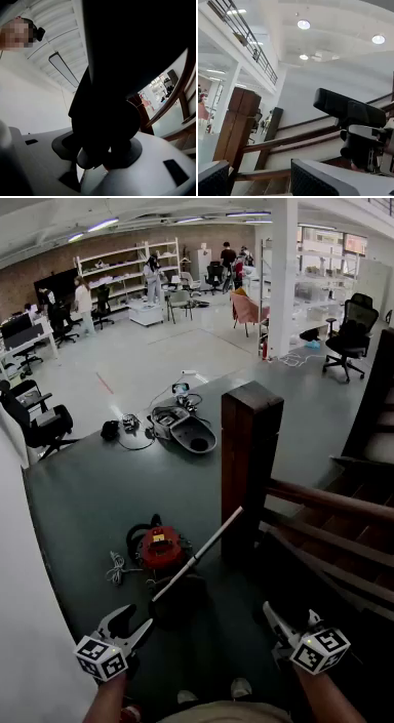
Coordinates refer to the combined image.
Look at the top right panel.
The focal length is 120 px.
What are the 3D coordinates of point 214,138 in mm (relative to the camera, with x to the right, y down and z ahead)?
(-2286, 1192, 2788)

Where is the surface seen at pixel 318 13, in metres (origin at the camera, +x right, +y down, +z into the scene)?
(1.203, -3.721, 4.916)

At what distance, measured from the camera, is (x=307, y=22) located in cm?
463.6

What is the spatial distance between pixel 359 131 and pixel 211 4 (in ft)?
11.618

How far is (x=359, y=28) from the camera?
524.4 centimetres

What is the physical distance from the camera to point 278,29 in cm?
598.4

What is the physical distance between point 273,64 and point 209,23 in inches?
195.38

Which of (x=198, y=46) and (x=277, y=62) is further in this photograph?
(x=277, y=62)

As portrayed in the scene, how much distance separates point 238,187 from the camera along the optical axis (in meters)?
1.231

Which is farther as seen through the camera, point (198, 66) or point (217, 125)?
point (198, 66)

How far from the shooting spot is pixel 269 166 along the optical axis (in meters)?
1.949

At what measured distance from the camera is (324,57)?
23.952 feet

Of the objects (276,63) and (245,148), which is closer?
(245,148)

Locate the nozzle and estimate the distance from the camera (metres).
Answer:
(346, 106), 0.357 metres

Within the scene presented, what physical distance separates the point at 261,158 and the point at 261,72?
3.936 metres

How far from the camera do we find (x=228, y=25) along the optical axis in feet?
9.613

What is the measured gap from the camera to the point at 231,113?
25.99 inches

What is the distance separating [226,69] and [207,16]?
10.036 feet
